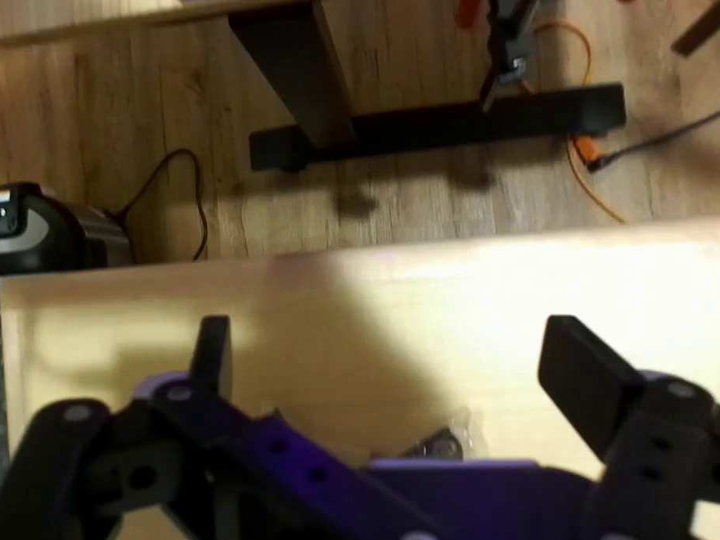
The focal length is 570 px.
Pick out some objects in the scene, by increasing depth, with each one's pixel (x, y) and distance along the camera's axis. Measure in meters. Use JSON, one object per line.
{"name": "clear plastic bag", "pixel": [461, 438], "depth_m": 0.366}
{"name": "black clamp", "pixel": [509, 48], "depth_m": 0.412}
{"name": "orange cable", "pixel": [574, 146], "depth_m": 1.086}

